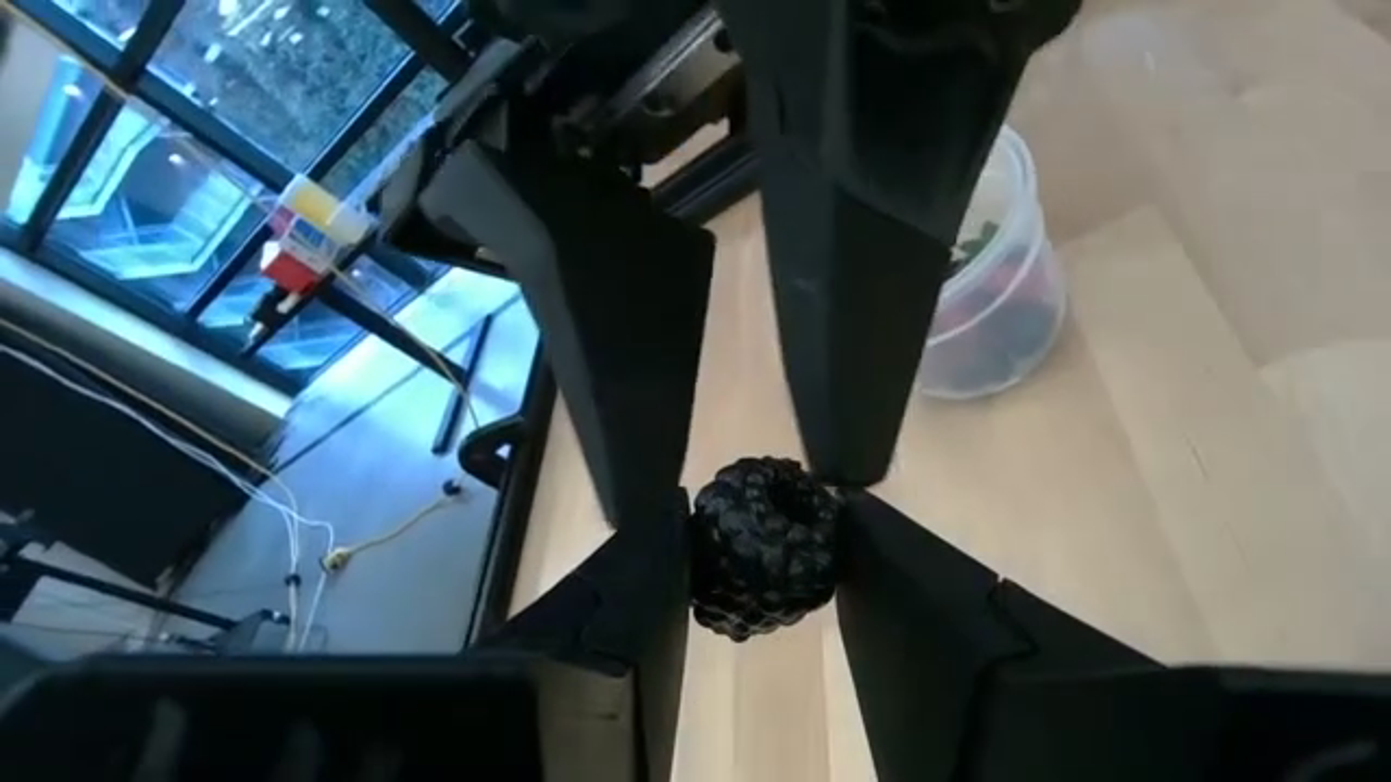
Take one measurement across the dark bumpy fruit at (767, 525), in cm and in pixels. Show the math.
True size ≈ 2.4 cm
Edges: (767, 457), (767, 633)
Size in pixels = 633 − 457 = 176 px
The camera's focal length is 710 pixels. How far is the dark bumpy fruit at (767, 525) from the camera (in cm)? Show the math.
Depth = focal length × true size / size in pixels = 710 × 2.4 / 176 = 9.7 cm
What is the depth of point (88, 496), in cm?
358.6
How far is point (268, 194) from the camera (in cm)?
362.6
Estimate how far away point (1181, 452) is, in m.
0.26
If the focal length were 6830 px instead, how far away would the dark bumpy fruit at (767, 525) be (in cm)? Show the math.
Depth = focal length × true size / size in pixels = 6830 × 2.4 / 176 = 93.1 cm
